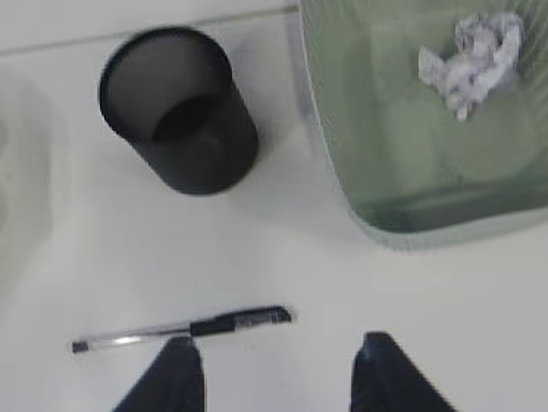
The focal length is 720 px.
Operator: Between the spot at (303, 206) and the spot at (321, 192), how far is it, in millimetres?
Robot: 16
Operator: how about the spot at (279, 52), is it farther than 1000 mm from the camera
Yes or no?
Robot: no
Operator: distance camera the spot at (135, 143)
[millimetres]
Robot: 429
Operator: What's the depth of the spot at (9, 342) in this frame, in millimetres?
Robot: 508
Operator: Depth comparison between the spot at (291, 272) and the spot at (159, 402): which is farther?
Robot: spot at (291, 272)
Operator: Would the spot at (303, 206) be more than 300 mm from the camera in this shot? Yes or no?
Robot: yes
